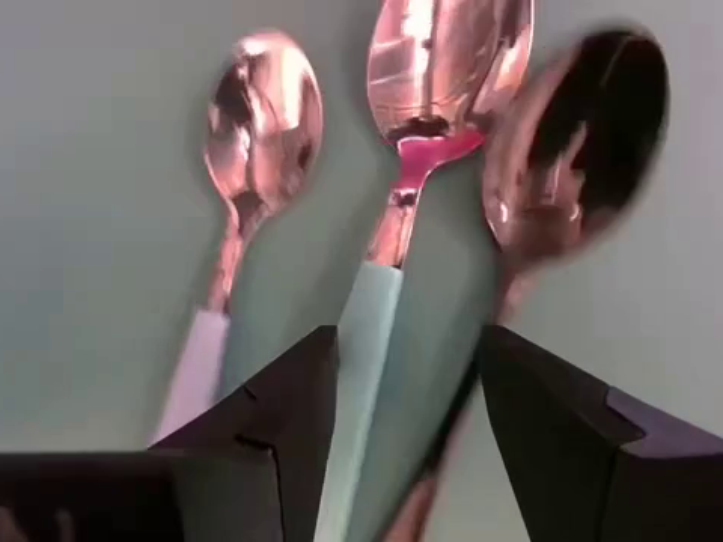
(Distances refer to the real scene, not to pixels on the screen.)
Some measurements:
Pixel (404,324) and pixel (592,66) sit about 0.070 metres from each other.
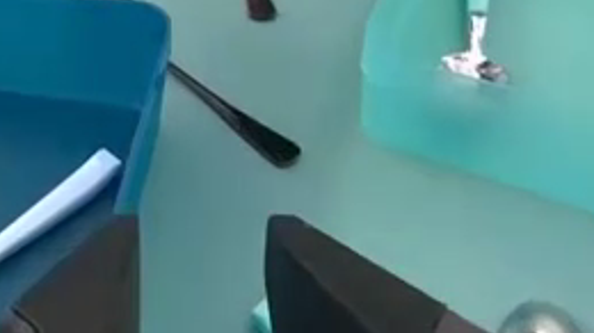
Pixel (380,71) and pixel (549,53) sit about 0.136 metres from each other.
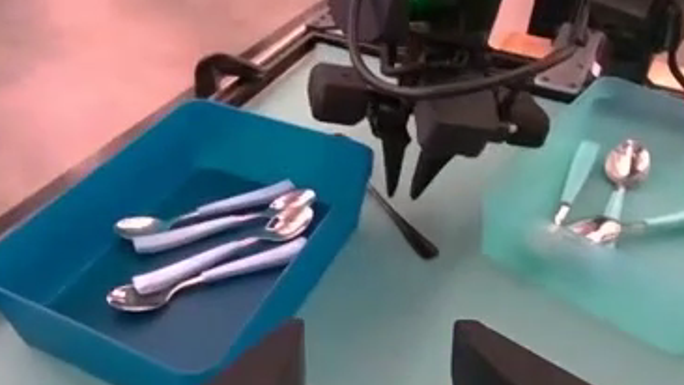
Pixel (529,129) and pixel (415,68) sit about 0.107 metres from each other.
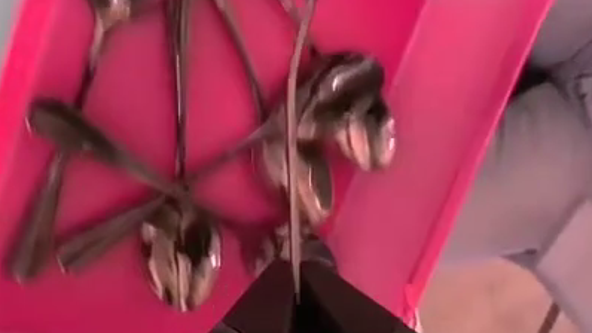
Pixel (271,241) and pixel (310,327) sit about 0.165 metres from each other.
